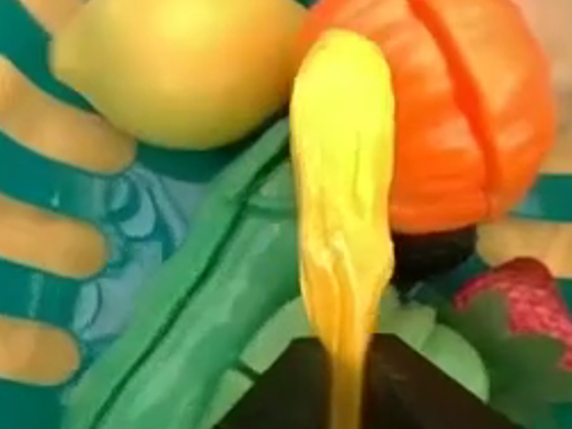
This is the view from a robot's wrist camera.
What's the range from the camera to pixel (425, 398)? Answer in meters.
The camera is 0.081 m from pixel (425, 398).
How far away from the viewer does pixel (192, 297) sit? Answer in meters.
Roughly 0.148 m from the viewpoint.
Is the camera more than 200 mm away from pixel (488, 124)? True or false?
false
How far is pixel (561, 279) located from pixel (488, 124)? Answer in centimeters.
~7.5 cm
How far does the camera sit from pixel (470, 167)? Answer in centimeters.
Maybe 11.9 cm.
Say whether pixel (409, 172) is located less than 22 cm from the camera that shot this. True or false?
true
